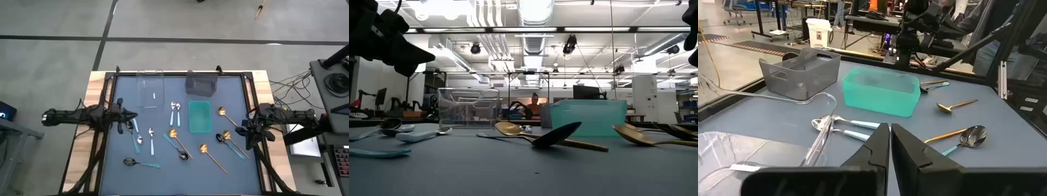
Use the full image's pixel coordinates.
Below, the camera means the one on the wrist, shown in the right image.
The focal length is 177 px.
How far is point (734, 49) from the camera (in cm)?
321.4
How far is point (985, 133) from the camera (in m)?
0.358
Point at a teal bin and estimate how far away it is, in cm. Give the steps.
Pixel: (881, 93)
Edge pixels: (842, 84), (919, 98)
Size in pixels = sqrt((919 - 842)^2 + (98 - 84)^2) = 78 px
True size: about 17.6 cm
Depth = focal length * true size / size in pixels = 177 * 17.6 / 78 = 39.9 cm
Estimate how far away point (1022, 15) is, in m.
0.598
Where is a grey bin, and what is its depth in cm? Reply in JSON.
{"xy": [801, 73], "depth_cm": 40.0}
